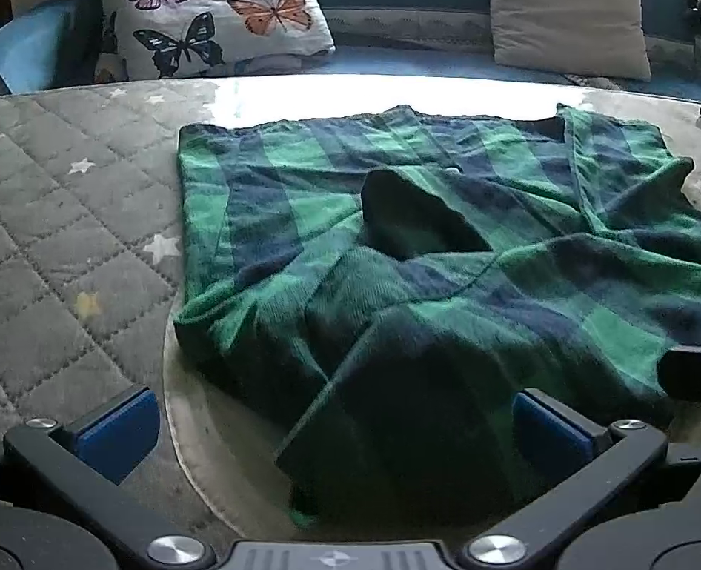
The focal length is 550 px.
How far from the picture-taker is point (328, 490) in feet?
0.494

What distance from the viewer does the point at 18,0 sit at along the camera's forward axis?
1595 mm

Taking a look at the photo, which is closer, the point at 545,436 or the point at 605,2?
the point at 545,436

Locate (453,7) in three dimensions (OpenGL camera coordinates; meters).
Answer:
(0.356, 0.941, -1.696)

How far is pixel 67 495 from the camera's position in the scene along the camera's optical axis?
0.071 m

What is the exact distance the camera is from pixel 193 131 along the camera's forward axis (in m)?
0.401

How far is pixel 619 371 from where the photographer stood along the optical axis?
0.206 m

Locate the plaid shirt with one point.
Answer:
(430, 271)

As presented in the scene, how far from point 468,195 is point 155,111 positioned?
11.76 inches

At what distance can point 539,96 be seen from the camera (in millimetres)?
537

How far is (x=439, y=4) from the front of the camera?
1.688 m

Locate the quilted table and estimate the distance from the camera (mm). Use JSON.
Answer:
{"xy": [0, 212], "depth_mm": 336}

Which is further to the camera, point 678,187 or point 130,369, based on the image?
point 678,187

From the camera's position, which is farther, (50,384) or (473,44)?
(473,44)

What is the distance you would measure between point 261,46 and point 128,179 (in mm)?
1188

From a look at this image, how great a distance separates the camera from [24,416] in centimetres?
21.5

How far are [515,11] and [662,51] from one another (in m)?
0.655

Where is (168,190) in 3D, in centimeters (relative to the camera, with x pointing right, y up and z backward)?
(-12.5, 6.5, -36.2)

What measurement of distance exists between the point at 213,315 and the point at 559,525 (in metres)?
0.209
